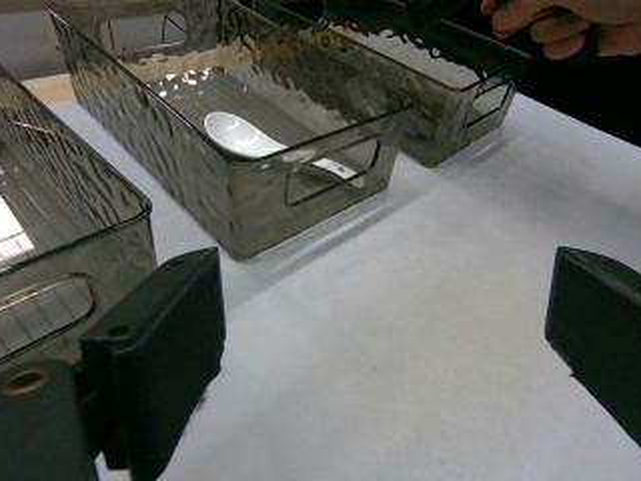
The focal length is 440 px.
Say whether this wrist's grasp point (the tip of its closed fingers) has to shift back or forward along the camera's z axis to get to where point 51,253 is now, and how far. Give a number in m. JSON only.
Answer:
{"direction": "forward", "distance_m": 0.062}

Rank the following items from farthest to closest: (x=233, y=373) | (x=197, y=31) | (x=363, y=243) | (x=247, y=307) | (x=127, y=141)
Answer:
(x=197, y=31), (x=127, y=141), (x=363, y=243), (x=247, y=307), (x=233, y=373)

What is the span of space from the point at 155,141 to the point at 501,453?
28.2 centimetres

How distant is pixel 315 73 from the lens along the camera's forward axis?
37.3cm

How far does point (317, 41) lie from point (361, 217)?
0.198 m

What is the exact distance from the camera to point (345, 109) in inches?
14.30

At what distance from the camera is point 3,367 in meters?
0.188

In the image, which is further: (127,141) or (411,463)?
(127,141)

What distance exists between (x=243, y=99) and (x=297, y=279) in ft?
0.777

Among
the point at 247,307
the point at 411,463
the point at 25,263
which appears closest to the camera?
the point at 25,263

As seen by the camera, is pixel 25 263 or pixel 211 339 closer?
pixel 211 339

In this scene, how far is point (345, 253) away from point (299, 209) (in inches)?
1.74

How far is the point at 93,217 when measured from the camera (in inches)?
10.82

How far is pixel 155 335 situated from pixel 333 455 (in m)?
0.162

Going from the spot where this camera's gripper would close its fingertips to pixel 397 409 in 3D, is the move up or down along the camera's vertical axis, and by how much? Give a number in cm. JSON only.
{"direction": "down", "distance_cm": 8.0}

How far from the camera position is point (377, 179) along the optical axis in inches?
13.30

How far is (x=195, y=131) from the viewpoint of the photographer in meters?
0.248

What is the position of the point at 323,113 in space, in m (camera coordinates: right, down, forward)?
(0.003, -0.113, 0.388)

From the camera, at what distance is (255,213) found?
0.260 meters

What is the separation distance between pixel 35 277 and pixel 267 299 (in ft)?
0.398

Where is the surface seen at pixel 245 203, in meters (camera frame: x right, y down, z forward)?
(-0.042, -0.021, 0.250)

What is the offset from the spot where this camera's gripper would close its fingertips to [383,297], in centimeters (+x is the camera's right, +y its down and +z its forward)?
(2.3, 2.9, 16.3)

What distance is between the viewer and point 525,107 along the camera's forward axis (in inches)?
20.59

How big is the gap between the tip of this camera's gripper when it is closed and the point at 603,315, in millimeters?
50

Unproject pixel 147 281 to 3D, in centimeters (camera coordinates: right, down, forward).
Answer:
(-3.3, 0.8, 8.5)

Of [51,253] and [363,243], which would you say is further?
[363,243]

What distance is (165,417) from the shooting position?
73 millimetres
